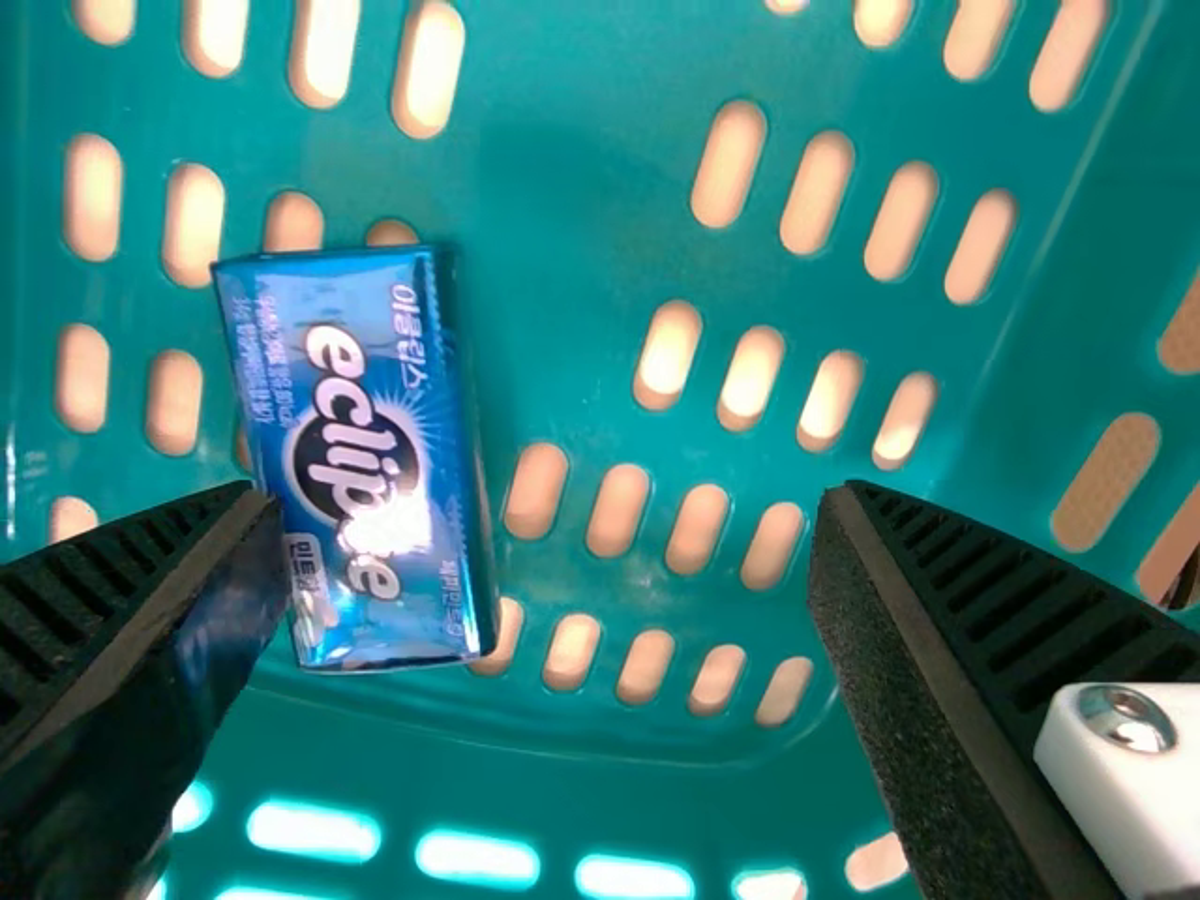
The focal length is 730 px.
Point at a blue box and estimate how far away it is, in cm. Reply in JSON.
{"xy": [347, 357], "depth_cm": 11.5}
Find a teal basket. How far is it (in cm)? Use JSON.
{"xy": [1019, 389], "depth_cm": 14.6}
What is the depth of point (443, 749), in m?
0.17
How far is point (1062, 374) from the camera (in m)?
0.14
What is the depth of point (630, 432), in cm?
15.3
